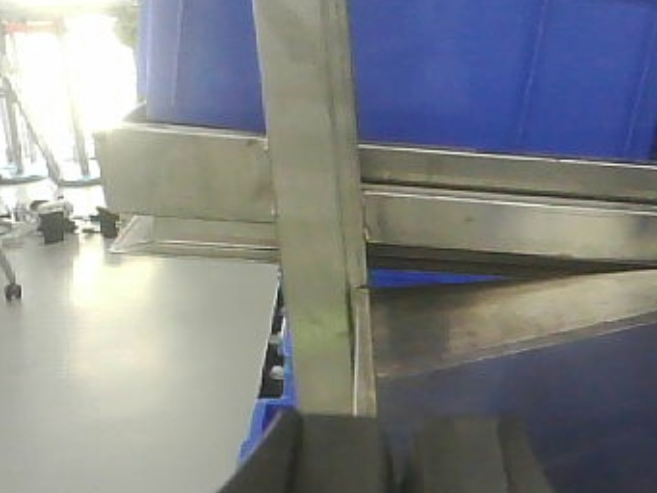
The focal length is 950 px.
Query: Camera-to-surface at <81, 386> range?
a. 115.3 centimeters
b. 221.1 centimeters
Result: b
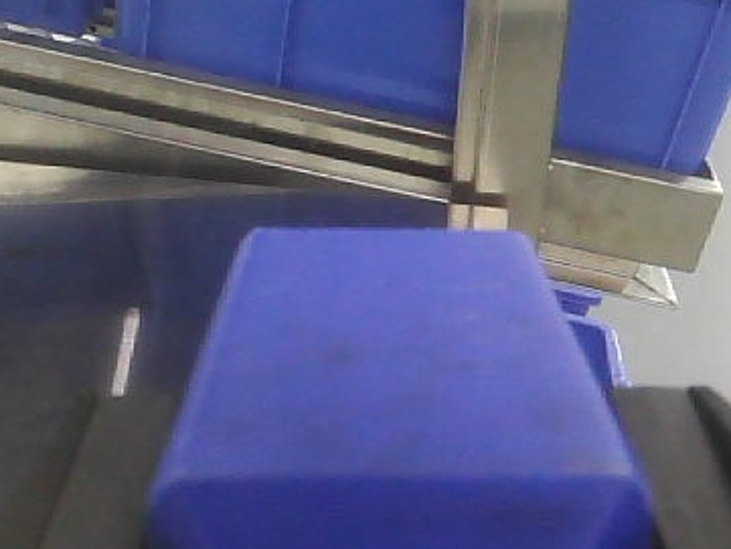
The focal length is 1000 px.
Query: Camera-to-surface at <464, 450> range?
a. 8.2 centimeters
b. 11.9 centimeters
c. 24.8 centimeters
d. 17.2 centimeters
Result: a
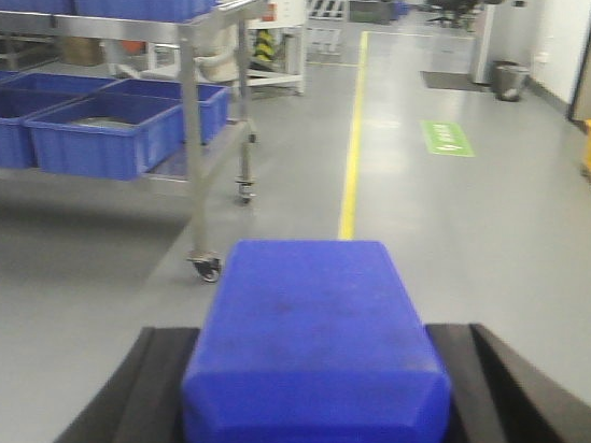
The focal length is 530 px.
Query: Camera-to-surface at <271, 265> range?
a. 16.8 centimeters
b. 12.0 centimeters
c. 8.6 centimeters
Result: b
